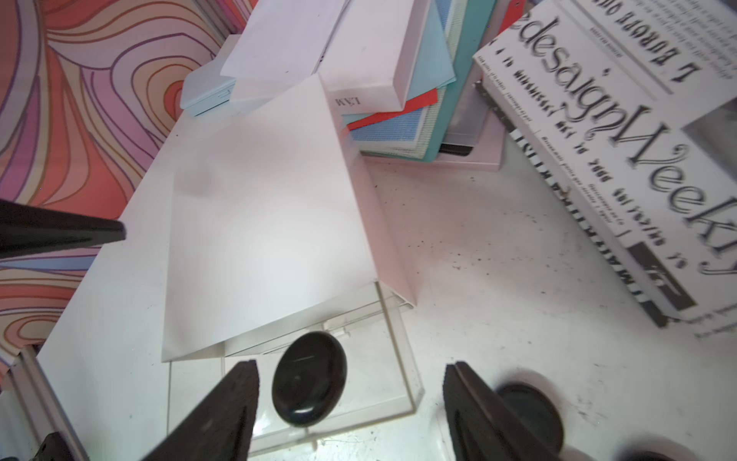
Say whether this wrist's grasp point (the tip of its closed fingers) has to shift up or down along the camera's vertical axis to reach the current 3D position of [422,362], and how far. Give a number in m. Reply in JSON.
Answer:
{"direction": "down", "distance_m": 0.066}

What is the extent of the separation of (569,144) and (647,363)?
6.44 inches

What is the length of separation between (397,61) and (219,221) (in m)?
0.228

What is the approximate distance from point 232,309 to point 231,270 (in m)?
0.025

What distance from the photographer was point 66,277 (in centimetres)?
49.7

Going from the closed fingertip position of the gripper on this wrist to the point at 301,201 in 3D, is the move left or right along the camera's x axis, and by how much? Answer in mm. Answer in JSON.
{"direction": "left", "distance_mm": 37}

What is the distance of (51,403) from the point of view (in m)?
0.398

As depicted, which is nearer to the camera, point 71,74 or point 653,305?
point 653,305

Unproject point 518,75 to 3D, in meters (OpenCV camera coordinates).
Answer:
(0.139, -0.124, 0.221)

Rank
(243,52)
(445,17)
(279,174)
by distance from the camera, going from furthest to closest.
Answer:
(243,52), (445,17), (279,174)

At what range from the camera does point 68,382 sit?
40.7cm

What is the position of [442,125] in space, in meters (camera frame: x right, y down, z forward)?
(0.092, -0.104, 0.274)

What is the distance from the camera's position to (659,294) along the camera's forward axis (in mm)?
171

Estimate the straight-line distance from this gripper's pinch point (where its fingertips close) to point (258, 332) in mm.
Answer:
91

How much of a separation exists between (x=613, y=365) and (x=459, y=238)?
14.6cm

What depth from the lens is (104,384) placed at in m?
0.378

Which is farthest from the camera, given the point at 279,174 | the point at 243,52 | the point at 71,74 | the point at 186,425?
the point at 71,74

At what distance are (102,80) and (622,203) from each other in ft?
2.481

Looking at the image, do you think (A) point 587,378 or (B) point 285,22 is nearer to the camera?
(A) point 587,378

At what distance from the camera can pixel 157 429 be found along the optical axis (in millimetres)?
323

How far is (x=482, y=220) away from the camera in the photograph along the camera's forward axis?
26.6cm

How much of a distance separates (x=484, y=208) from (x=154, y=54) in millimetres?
679

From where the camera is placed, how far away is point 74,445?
0.357 m

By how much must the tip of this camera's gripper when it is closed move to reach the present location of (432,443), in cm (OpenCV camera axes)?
(6.5, 12.0, 12.7)

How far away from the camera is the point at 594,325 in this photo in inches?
8.25

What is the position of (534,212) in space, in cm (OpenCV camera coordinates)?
(17.4, -1.6, 25.1)

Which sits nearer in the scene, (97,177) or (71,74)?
(71,74)
